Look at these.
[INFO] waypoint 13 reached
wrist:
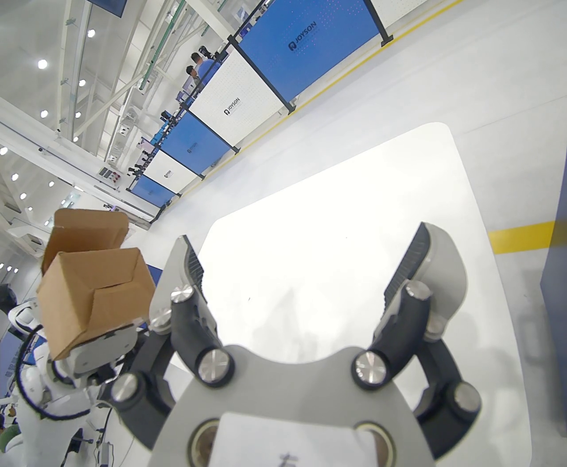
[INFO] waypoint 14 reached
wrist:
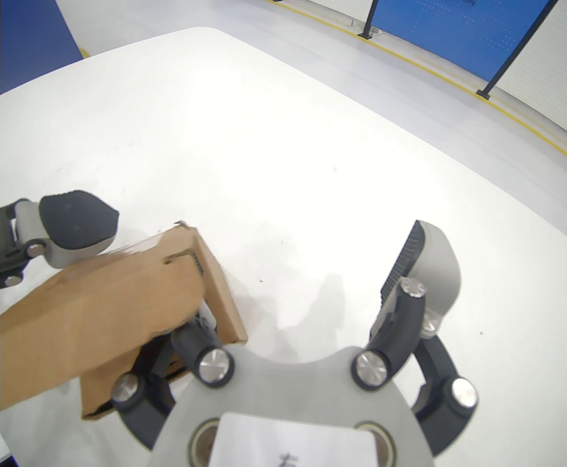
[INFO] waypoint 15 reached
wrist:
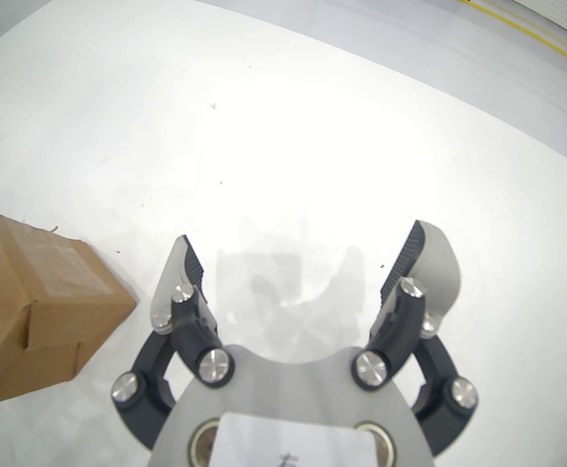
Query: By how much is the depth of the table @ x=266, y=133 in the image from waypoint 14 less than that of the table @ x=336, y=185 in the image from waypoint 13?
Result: 0.25 metres
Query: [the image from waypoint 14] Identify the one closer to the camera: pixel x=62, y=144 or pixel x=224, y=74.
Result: Pixel x=62, y=144
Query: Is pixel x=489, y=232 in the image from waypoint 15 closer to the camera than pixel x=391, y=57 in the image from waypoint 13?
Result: Yes
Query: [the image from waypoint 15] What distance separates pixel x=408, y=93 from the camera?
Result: 0.27 metres
